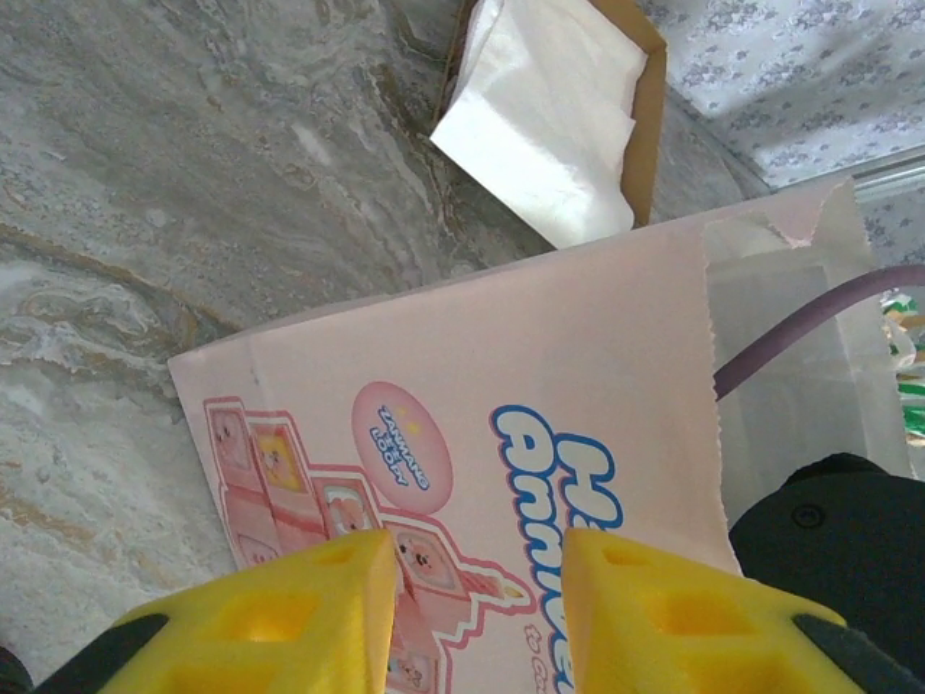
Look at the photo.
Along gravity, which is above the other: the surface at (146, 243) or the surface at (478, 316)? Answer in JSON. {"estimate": "surface at (478, 316)"}
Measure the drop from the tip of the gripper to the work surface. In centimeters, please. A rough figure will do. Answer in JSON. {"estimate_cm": 28}
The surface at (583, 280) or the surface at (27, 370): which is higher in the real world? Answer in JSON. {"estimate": "surface at (583, 280)"}
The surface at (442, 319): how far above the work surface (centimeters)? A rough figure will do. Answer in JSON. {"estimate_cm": 23}
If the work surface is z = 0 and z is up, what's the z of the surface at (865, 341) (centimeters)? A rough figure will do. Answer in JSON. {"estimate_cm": 29}
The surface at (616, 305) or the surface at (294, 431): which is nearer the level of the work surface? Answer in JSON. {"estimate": "surface at (294, 431)"}
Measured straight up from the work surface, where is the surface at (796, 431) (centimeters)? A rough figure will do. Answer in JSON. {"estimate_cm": 26}
